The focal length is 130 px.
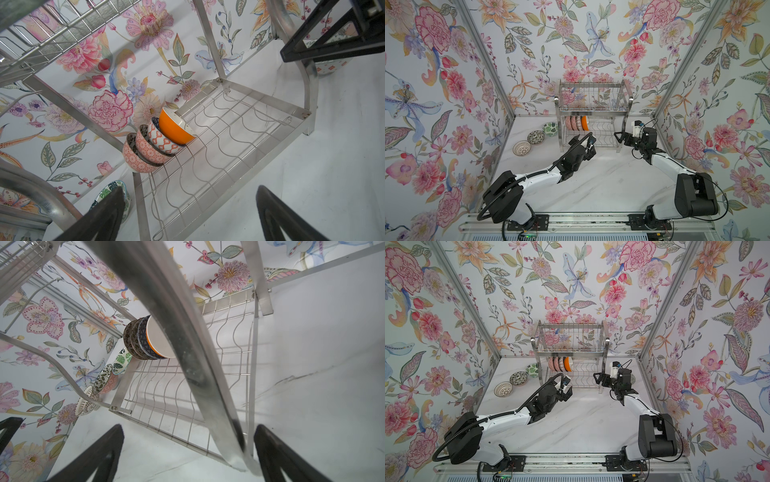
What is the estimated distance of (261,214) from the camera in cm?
9.0

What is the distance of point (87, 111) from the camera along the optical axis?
1.448 feet

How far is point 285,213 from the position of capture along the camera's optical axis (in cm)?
6.9

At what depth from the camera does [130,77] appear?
1.508 ft

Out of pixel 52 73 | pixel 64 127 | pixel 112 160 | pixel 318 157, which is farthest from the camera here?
pixel 112 160

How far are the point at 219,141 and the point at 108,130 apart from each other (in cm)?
39.8

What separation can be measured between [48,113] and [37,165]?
17.9 cm

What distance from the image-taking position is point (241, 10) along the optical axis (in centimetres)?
53.0

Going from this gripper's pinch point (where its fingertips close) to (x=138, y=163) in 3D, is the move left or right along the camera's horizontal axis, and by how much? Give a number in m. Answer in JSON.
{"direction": "left", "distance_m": 0.117}

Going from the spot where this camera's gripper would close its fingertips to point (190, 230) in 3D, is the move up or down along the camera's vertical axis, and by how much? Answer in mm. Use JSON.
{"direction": "down", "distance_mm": 120}

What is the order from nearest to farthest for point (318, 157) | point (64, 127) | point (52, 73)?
point (318, 157) → point (52, 73) → point (64, 127)

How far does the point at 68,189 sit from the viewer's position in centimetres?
51.1

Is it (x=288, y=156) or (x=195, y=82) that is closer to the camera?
(x=288, y=156)

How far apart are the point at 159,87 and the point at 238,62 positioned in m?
0.370

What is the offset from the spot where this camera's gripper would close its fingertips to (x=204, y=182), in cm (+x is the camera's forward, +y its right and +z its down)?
(21.9, 3.1, 9.1)

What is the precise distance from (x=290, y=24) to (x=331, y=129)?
213 mm

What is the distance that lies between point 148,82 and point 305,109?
44.9cm

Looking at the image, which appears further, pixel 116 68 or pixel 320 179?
pixel 116 68

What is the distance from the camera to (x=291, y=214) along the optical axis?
0.223ft

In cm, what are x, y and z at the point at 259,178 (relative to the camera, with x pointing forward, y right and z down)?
(26.9, 13.6, 11.4)

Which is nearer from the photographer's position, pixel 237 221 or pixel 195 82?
pixel 237 221

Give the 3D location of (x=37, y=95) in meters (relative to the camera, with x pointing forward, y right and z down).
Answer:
(0.376, -0.427, -0.057)

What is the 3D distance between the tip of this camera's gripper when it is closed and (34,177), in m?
0.174

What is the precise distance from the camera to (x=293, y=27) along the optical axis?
0.189m

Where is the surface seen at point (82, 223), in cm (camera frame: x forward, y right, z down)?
(6.4, -5.2, 4.7)

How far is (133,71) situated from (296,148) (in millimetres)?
490

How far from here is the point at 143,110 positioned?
1.702 ft
